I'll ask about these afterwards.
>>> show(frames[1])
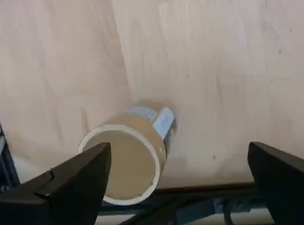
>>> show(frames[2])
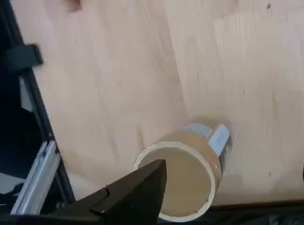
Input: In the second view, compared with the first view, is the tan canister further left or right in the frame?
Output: Right.
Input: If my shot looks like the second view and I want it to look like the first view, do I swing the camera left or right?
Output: Right.
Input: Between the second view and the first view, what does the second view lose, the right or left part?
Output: Right.
